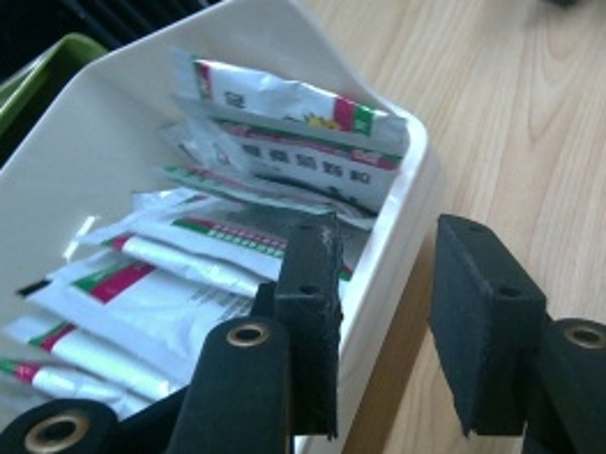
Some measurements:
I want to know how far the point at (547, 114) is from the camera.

0.201 m

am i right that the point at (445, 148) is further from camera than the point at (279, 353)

Yes

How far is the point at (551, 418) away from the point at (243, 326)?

0.046 m

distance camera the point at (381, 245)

0.137 m

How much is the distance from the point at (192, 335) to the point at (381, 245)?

0.058 m

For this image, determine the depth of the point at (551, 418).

0.066 m

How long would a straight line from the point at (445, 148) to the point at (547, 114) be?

0.046 m

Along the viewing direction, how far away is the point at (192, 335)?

0.139 m

